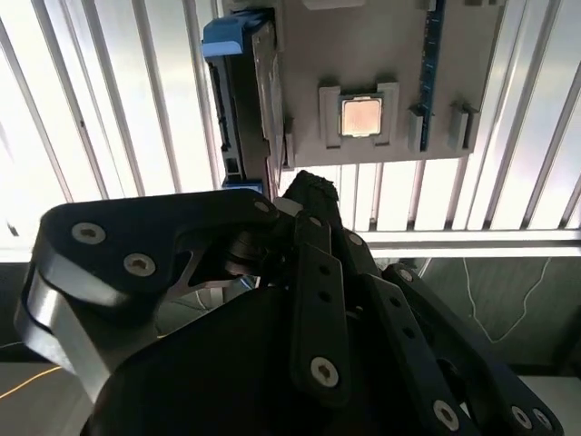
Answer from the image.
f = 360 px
The estimated depth of the spot at pixel (568,224) from the camera is 376 millimeters.
Comparing how far the spot at pixel (462,423) and the disk at (241,110) are from the camera, the nearer is the spot at pixel (462,423).
When the spot at pixel (550,221) and the spot at pixel (403,324) are compared by distance to the camera, the closer is the spot at pixel (403,324).
Out of the spot at pixel (408,169) and the spot at pixel (137,262), the one further from the camera is the spot at pixel (408,169).
The spot at pixel (293,154) sits 306 millimeters from the camera.
The straight-line distance between the spot at pixel (550,221) and the disk at (241,110) is 366 millimeters.
